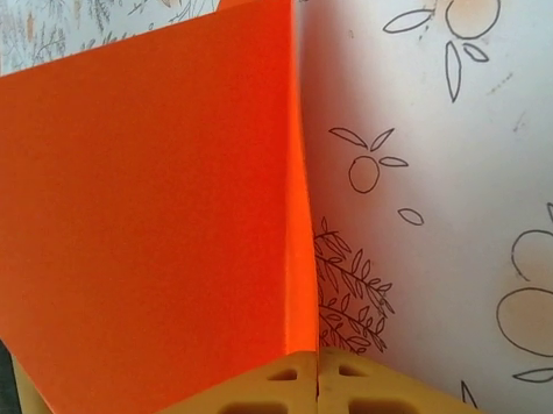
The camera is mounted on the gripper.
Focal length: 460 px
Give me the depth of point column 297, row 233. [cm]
~10 cm
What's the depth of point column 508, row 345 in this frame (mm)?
~72 mm
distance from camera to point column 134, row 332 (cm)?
~10 cm
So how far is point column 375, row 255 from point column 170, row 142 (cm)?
~5 cm
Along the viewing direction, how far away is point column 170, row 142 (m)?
~0.09 m
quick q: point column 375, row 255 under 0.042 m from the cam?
Nope
